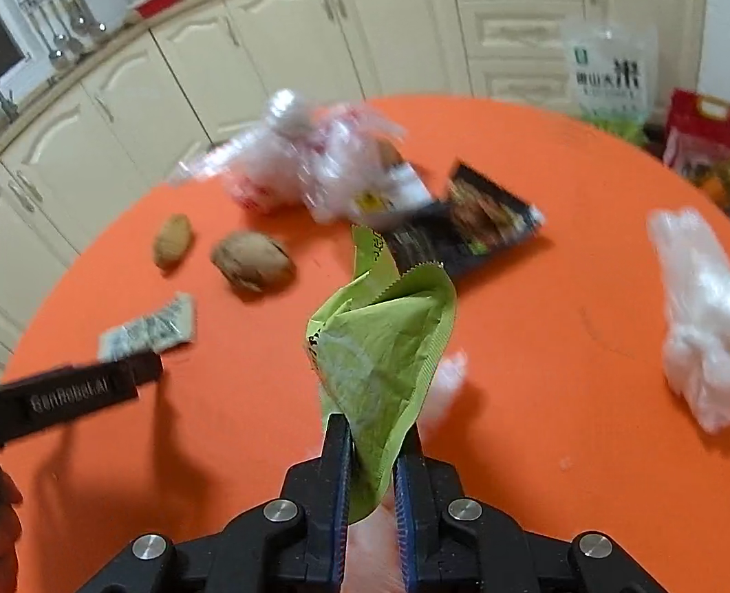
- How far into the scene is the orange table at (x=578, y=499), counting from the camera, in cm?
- Around 12.6 centimetres.
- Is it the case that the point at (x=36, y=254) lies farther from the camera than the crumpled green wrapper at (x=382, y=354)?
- Yep.
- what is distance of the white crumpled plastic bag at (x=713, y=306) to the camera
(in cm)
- Around 11.3 centimetres.
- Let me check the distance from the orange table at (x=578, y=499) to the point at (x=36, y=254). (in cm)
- Around 147.2 centimetres.
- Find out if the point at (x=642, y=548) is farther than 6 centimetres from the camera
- Yep.
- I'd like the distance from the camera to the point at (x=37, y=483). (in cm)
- Around 18.9 centimetres.
